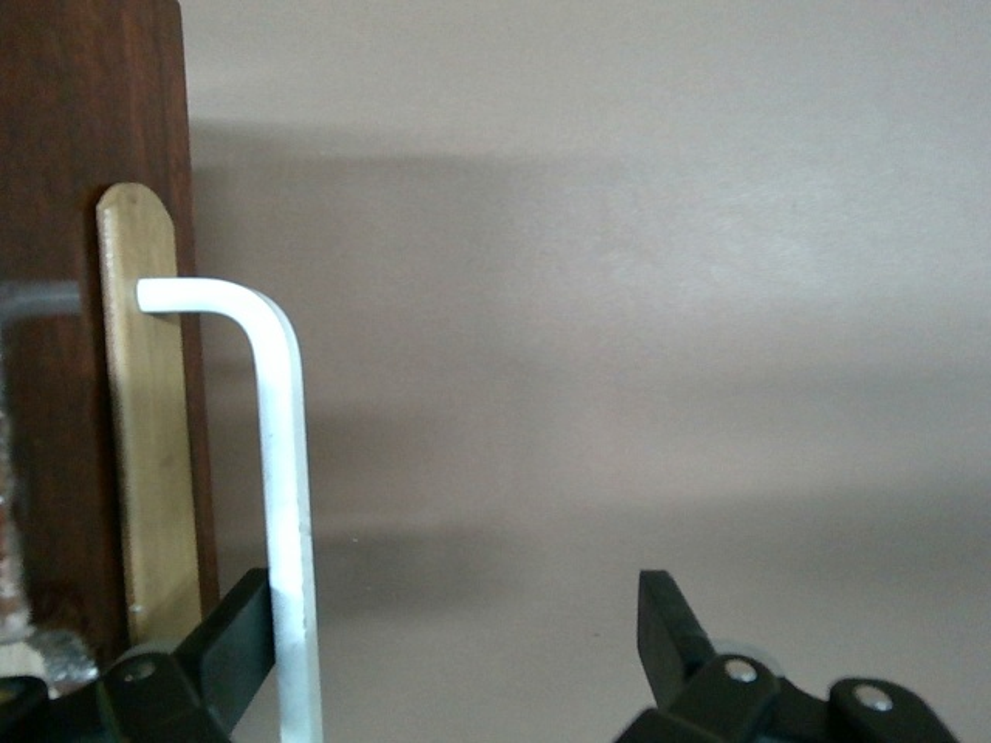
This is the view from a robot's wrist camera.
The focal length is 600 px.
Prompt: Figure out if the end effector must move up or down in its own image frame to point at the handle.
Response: Up

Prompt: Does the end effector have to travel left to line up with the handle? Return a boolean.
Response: True

